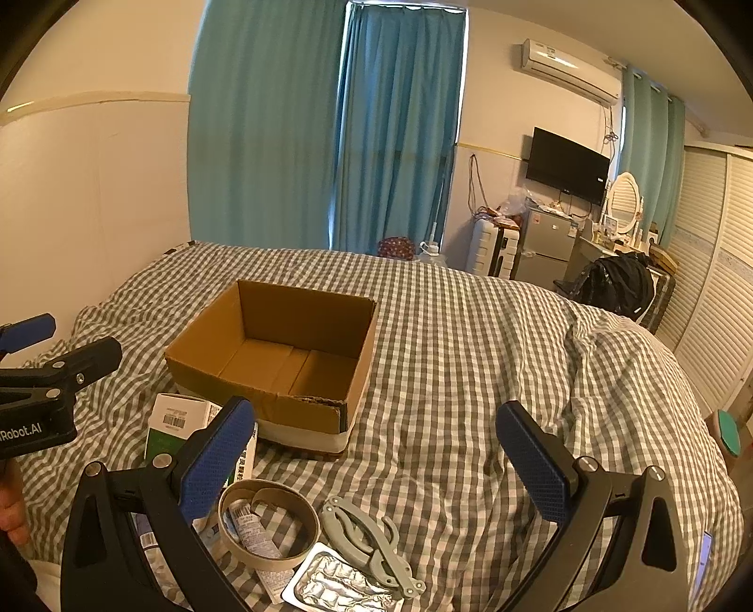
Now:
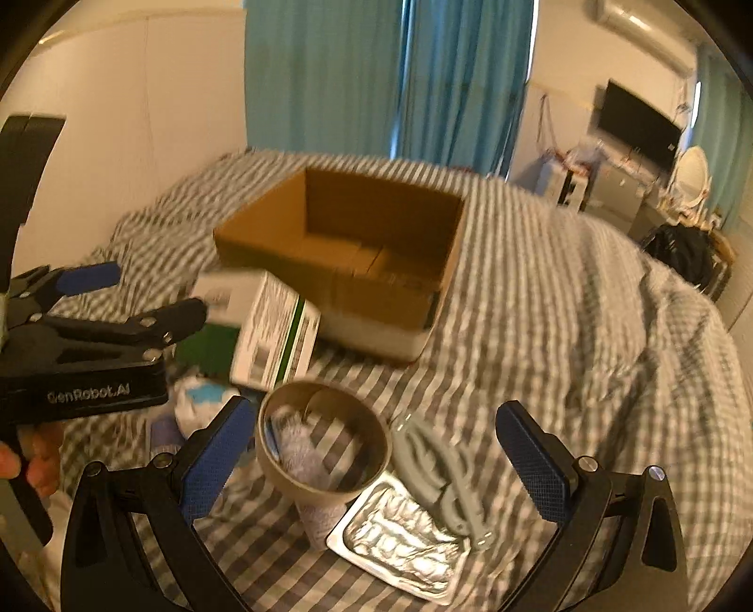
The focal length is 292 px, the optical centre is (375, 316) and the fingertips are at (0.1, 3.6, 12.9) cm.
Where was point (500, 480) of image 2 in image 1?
[424, 543]
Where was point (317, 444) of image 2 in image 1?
[266, 526]
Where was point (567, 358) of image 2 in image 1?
[484, 430]
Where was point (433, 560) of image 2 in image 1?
[370, 607]
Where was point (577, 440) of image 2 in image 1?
[496, 500]
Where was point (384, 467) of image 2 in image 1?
[316, 541]
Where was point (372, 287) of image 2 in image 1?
[293, 404]
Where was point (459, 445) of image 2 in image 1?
[384, 518]
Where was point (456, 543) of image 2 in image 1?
[389, 593]
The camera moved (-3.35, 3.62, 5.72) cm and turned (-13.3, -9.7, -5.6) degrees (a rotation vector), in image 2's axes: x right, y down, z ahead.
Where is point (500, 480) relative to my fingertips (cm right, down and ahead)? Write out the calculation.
Match in image 1: (424, 543)
Lens distortion: too large to triangulate
Estimated depth ~ 19.2 cm
Right of the camera ~ 10.0 cm
Down from the camera ~ 13.2 cm
From the fingertips = (right, down, depth) - fingertips = (10.0, 13.2, 19.2) - (0.1, 3.6, 12.9) = (9.9, 9.6, 6.3) cm
If I closed now, would that point be between the fingertips? no
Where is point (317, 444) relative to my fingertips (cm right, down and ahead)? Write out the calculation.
Match in image 1: (266, 526)
Lens distortion: too large to triangulate
Estimated depth ~ 18.6 cm
Right of the camera ~ -4.0 cm
Down from the camera ~ 8.9 cm
From the fingertips = (right, down, depth) - fingertips = (-4.0, 8.9, 18.6) - (0.1, 3.6, 12.9) = (-4.1, 5.3, 5.7) cm
If I closed now, would that point be between the fingertips? no
